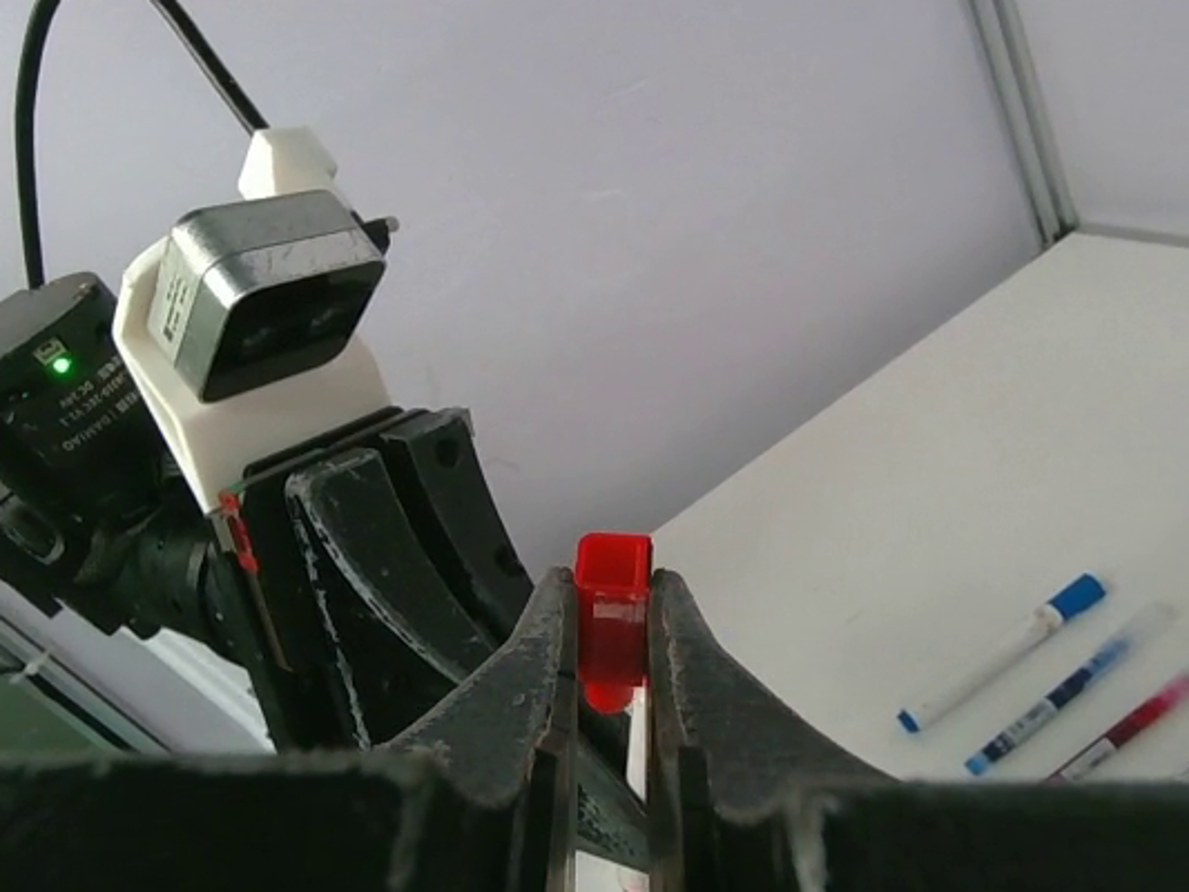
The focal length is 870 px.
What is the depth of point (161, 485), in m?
0.255
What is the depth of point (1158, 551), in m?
0.521
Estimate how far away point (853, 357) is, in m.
0.901
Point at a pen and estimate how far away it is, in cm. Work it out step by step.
Location: (1154, 618)
Edge pixels: (969, 771), (1167, 607)
Size in pixels = sqrt((1167 - 969)**2 + (771 - 607)**2) = 257 px
Real size ~ 14.9 cm
Distance from the camera = focal length * real size / size in pixels = 870 * 14.9 / 257 = 50.4 cm
